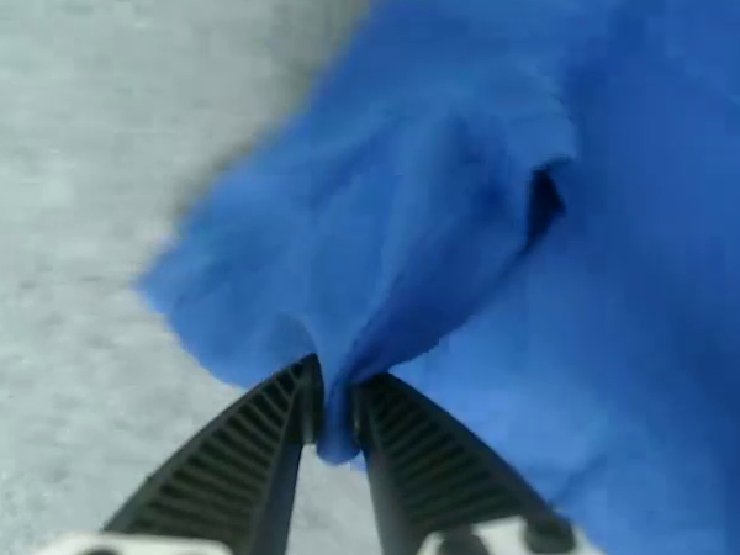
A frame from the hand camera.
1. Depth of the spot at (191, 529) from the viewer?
7.9cm.
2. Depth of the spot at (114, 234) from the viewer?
24.9cm.
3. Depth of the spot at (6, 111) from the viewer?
25.0cm.
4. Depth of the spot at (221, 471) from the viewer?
9.2cm.
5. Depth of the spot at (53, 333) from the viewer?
26.5cm.
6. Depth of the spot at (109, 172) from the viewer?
24.4cm.
